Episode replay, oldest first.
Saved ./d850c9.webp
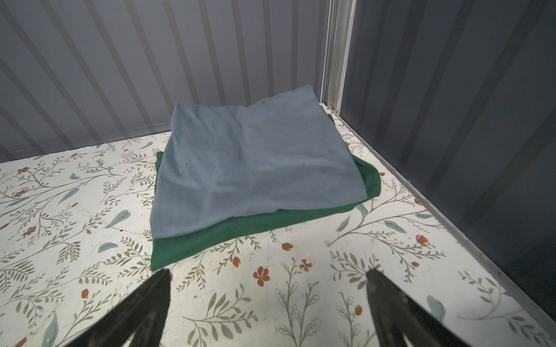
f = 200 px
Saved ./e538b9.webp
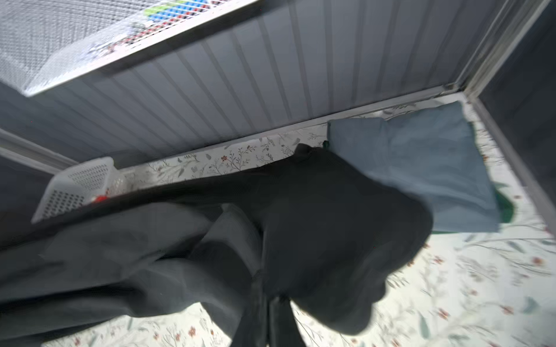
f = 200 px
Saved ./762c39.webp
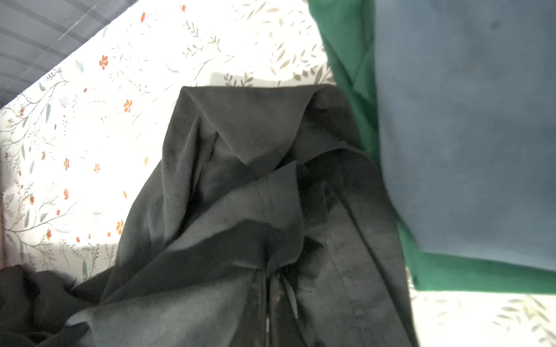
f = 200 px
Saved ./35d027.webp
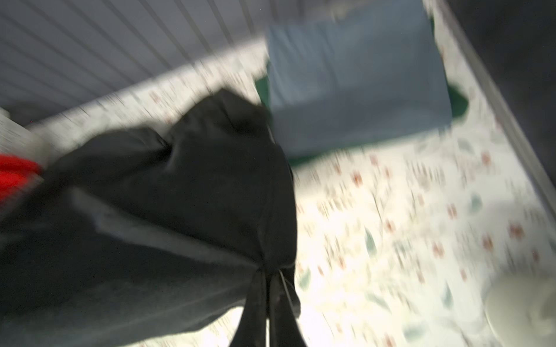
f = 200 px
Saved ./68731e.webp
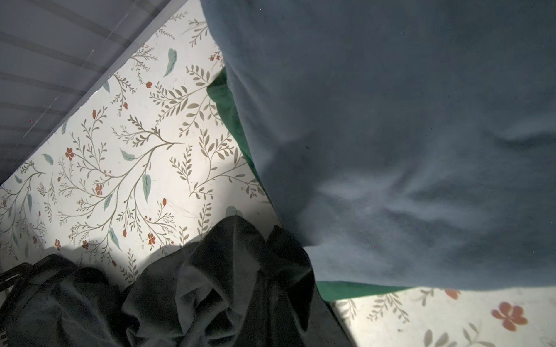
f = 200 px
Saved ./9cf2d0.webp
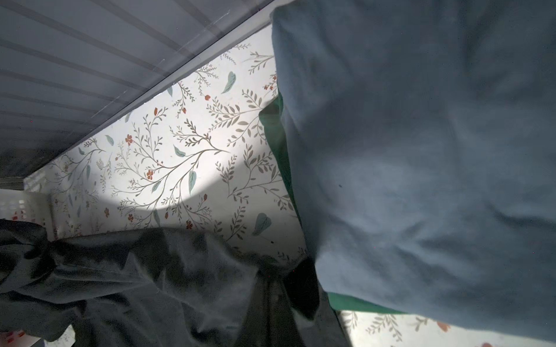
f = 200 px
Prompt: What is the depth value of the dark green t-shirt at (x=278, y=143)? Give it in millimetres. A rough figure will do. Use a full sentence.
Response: The dark green t-shirt at (x=278, y=143) appears at a camera distance of 202 millimetres.

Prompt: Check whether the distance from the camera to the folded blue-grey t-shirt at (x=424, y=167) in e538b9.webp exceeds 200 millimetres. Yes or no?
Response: yes

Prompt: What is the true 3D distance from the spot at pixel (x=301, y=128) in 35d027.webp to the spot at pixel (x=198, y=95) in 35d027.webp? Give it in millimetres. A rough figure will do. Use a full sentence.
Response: The vector from the spot at pixel (x=301, y=128) in 35d027.webp to the spot at pixel (x=198, y=95) in 35d027.webp has a length of 259 millimetres.

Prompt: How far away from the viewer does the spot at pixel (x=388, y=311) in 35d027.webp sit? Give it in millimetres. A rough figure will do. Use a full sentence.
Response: Relative to the camera, the spot at pixel (x=388, y=311) in 35d027.webp sits at a depth of 280 millimetres.

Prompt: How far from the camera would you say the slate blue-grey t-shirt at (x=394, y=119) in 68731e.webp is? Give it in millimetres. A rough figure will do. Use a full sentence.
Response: The distance between the lens and the slate blue-grey t-shirt at (x=394, y=119) in 68731e.webp is 107 millimetres.

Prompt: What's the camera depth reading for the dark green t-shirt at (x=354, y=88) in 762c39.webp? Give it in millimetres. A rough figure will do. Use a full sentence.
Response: The camera sees the dark green t-shirt at (x=354, y=88) in 762c39.webp at a depth of 123 millimetres.

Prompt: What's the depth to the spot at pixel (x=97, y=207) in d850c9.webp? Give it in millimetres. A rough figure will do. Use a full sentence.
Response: The camera is separated from the spot at pixel (x=97, y=207) in d850c9.webp by 272 millimetres.

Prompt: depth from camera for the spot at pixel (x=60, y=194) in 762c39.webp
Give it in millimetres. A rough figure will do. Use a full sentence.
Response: Seen from the camera, the spot at pixel (x=60, y=194) in 762c39.webp lies at a depth of 270 millimetres.

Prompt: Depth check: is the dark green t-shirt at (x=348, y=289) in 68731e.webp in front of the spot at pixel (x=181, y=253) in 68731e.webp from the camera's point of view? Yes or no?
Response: yes

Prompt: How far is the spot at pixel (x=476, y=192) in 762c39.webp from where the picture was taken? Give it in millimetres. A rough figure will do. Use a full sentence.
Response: In camera coordinates, the spot at pixel (x=476, y=192) in 762c39.webp has a depth of 89 millimetres.

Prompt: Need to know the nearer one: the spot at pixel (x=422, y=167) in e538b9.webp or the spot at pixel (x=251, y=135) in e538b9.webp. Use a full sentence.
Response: Of the spot at pixel (x=422, y=167) in e538b9.webp and the spot at pixel (x=251, y=135) in e538b9.webp, nearest the camera position is the spot at pixel (x=422, y=167) in e538b9.webp.

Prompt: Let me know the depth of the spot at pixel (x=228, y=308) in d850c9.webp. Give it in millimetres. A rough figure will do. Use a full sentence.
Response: Looking through the camera, the spot at pixel (x=228, y=308) in d850c9.webp is about 183 millimetres away.

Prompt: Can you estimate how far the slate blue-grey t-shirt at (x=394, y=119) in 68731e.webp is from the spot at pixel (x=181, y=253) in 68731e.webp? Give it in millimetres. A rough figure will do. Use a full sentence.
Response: Measured in 3D, the distance from the spot at pixel (x=181, y=253) in 68731e.webp to the slate blue-grey t-shirt at (x=394, y=119) in 68731e.webp is 231 millimetres.

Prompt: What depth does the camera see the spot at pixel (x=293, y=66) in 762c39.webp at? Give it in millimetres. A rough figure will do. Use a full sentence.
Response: The distance between the lens and the spot at pixel (x=293, y=66) in 762c39.webp is 151 millimetres.

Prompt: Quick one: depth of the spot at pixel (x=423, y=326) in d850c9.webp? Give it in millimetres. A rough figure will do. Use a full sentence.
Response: The distance between the lens and the spot at pixel (x=423, y=326) in d850c9.webp is 64 millimetres.

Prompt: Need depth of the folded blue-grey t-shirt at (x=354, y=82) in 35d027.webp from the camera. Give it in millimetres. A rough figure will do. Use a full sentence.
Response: Looking through the camera, the folded blue-grey t-shirt at (x=354, y=82) in 35d027.webp is about 317 millimetres away.

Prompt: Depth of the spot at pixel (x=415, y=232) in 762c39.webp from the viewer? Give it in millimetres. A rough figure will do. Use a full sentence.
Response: The depth of the spot at pixel (x=415, y=232) in 762c39.webp is 104 millimetres.

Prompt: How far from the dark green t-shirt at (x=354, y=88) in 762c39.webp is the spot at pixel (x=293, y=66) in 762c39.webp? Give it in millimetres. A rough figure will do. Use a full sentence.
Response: The spot at pixel (x=293, y=66) in 762c39.webp and the dark green t-shirt at (x=354, y=88) in 762c39.webp sit about 53 millimetres from each other.

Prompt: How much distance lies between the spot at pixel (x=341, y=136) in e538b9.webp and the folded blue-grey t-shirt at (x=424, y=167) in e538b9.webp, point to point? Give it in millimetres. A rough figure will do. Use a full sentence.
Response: In the real scene, the spot at pixel (x=341, y=136) in e538b9.webp and the folded blue-grey t-shirt at (x=424, y=167) in e538b9.webp are separated by 159 millimetres, point to point.

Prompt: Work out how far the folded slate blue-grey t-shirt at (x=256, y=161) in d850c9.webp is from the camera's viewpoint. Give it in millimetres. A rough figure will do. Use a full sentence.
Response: The estimated depth of the folded slate blue-grey t-shirt at (x=256, y=161) in d850c9.webp from the camera is 265 millimetres.

